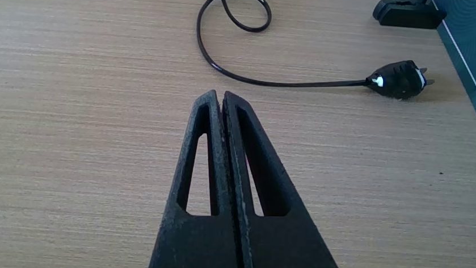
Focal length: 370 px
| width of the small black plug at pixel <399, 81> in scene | 3 cm |
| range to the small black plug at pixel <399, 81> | 29 cm |
